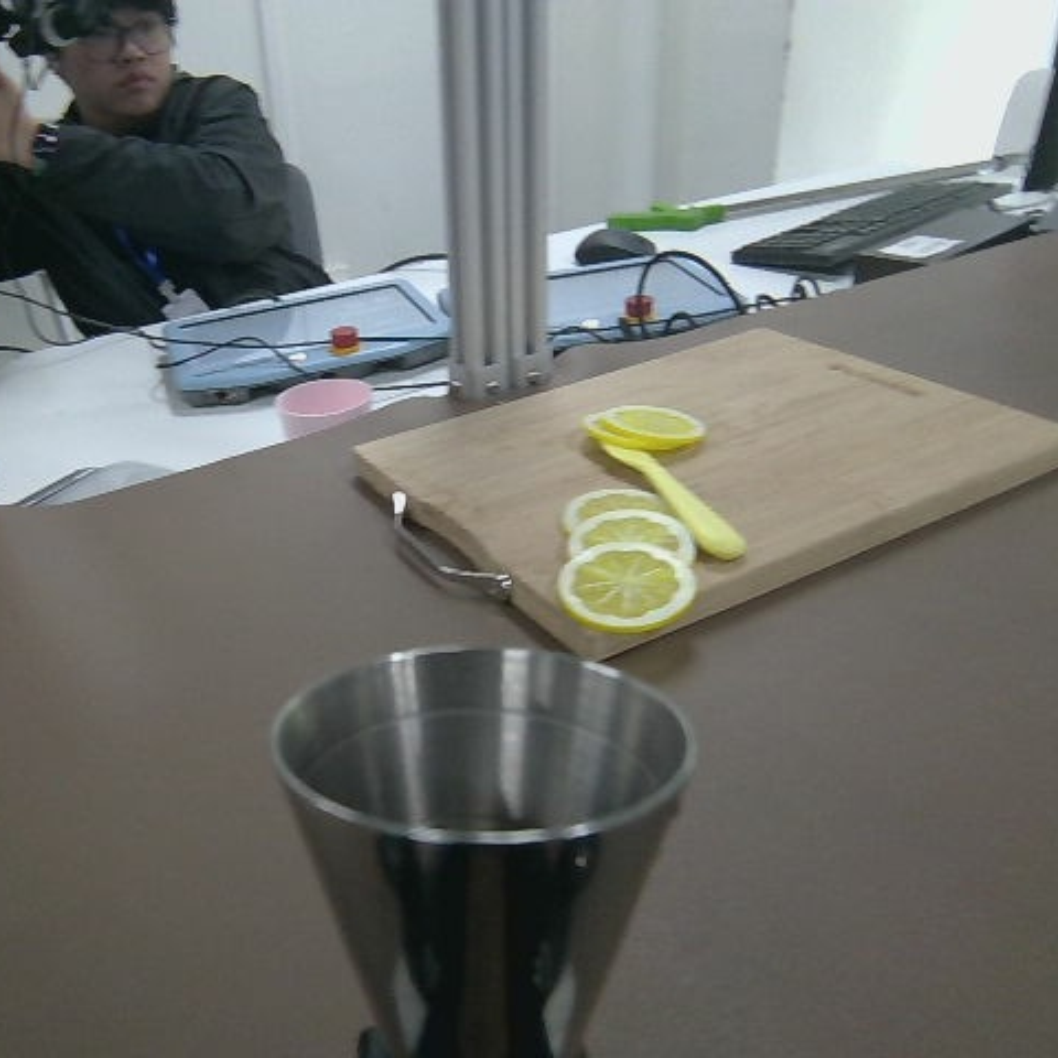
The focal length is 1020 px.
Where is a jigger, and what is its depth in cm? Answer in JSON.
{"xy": [486, 794], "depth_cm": 14.5}
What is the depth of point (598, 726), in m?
0.142
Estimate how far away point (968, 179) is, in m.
1.490
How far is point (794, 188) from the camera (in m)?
1.618
